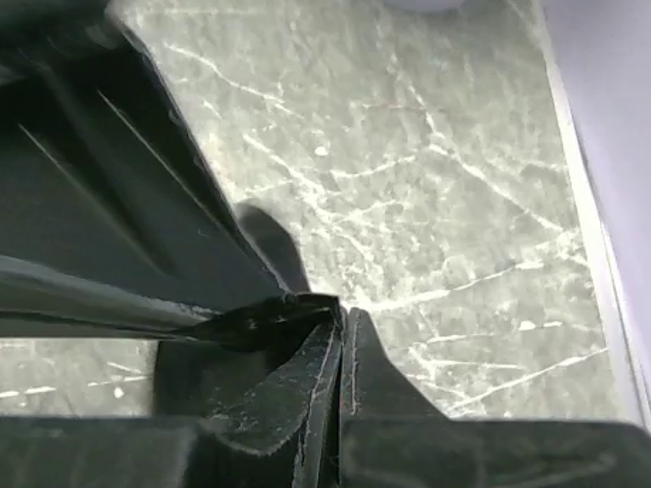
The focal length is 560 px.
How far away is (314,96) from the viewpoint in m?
0.52

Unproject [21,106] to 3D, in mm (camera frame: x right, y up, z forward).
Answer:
(-58, 26, 111)

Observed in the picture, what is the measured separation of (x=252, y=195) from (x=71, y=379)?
0.646ft

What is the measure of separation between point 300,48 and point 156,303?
45.5cm

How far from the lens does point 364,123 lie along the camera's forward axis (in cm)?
52.6

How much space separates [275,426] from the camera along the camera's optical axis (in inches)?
2.93

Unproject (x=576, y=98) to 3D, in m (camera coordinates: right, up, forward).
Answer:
(0.282, 0.164, 0.606)

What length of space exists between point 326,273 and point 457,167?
175mm

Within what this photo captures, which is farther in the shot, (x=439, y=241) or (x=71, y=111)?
(x=439, y=241)

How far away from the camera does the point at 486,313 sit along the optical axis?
510mm

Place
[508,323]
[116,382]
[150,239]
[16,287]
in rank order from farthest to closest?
[508,323], [116,382], [150,239], [16,287]

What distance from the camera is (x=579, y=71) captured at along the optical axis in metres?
0.60

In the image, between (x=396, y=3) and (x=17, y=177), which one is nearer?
(x=17, y=177)

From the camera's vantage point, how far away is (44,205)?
0.11 meters

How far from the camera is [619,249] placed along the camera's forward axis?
1.870 ft

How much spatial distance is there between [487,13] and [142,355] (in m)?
0.49

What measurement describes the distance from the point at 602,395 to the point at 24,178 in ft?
1.80

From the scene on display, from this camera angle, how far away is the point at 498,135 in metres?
0.56

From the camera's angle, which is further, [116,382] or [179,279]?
[116,382]

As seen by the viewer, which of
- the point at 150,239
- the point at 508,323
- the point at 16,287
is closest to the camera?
the point at 16,287

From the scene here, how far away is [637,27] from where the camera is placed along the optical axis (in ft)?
1.71

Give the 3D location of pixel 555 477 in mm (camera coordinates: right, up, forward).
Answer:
(13, -13, 30)

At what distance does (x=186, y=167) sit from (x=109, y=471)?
10.7 centimetres
